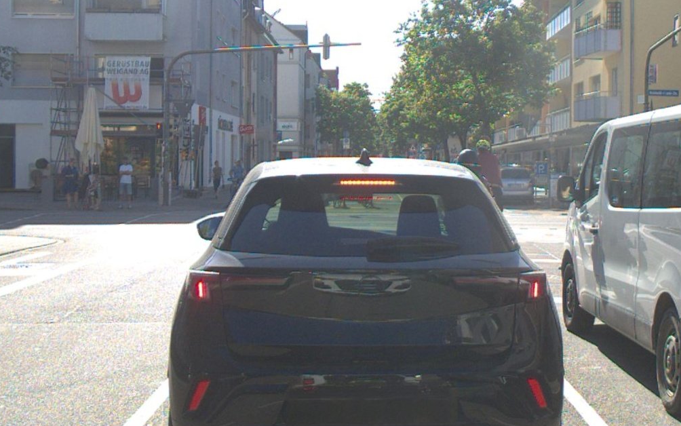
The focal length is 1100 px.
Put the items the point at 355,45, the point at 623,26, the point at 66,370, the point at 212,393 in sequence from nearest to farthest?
the point at 212,393 → the point at 66,370 → the point at 355,45 → the point at 623,26

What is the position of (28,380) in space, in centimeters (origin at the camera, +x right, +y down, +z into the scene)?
(-223, 114, 803)

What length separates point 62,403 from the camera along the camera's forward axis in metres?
7.08

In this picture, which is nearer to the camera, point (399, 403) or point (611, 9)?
point (399, 403)

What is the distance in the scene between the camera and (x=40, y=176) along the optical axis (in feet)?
153

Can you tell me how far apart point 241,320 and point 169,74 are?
142 feet

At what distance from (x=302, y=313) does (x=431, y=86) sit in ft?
186

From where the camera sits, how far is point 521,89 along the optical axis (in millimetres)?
53668

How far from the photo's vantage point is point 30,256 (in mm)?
18684

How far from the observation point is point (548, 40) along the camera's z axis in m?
67.6

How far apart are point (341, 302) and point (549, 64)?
5417 centimetres

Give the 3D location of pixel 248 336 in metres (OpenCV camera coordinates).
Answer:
(-0.38, 0.48, 4.55)

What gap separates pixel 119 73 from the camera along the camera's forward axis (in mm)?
44585

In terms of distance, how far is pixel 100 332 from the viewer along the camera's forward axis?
10172 millimetres

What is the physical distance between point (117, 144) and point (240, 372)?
48329 mm

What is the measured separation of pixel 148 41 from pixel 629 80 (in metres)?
20.6

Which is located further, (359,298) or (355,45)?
(355,45)

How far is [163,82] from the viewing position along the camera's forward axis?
146ft

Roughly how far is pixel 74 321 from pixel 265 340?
6693 mm

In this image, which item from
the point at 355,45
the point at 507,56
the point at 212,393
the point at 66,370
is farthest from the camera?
the point at 507,56

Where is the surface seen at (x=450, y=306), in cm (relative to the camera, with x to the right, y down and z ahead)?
(46, 37, 459)

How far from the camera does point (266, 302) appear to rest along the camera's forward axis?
4642 millimetres

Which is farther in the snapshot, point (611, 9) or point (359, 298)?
point (611, 9)
